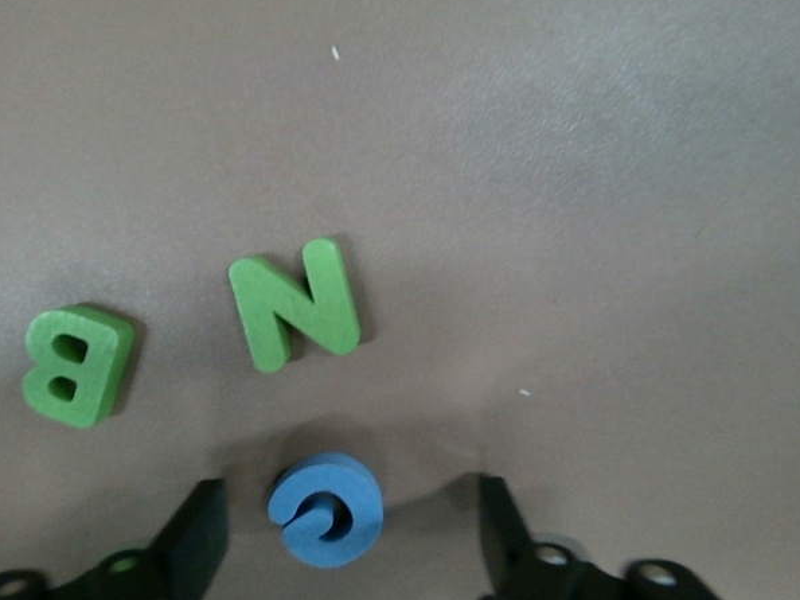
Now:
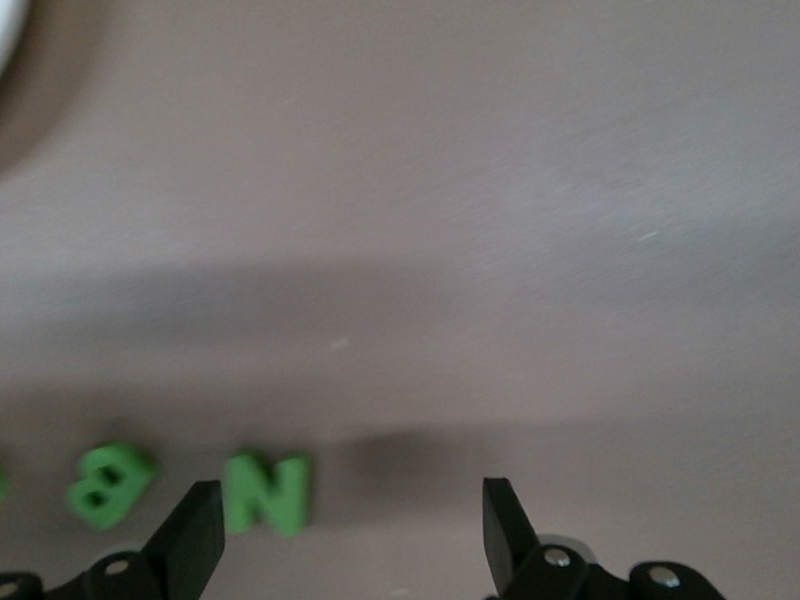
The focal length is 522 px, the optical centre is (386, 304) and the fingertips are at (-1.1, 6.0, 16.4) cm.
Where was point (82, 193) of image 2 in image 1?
out of view
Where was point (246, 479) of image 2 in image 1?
[267, 283]
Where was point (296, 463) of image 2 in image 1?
[325, 246]
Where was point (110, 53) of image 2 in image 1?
out of view
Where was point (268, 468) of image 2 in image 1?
[290, 273]
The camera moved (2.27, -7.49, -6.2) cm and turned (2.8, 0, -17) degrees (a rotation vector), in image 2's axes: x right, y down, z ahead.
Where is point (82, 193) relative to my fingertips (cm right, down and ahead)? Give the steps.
Same point in image 1: out of view, so can't triangulate
Depth ≈ 20.4 cm
Right of the camera = (x - centre x) × depth / focal length = (82 - 386) × 20.4 / 522 = -11.9 cm
Down from the camera = (y - centre y) × depth / focal length = (193 - 304) × 20.4 / 522 = -4.3 cm
Offset = (right, down, depth) - fingertips = (-11.9, -4.3, 20.4) - (-1.1, 6.0, 16.4) = (-10.8, -10.3, 4.0) cm
Between the fingers? no
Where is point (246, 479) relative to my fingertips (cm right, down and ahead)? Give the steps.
Same point in image 1: (267, 283)
Lens distortion: small
With the camera's turn undone = (267, 283) rotated by (-2.8, 0, 17) degrees = (275, 274)
Shift in y = 274 - 479 = -205 px
Pixels from centre = 274 - 304 = -30 px
Depth = (focal length × move down - pixels from centre × move ahead) / shift = (522 × (-7.49) - (-30) × (-6.2)) / (-205) = (-3909.78 - 186) / (-205) = -4095.78 / (-205) = 20.0 cm
Right of the camera = (x - centre x) × depth / focal length = (246 - 386) × 20.0 / 522 = -5.4 cm
Down from the camera = (y - centre y) × depth / focal length = (479 - 304) × 20.0 / 522 = 6.7 cm
Offset = (right, down, depth) - fingertips = (-5.4, 6.7, 20.0) - (-1.1, 6.0, 16.4) = (-4.3, 0.7, 3.6) cm
Between the fingers? no
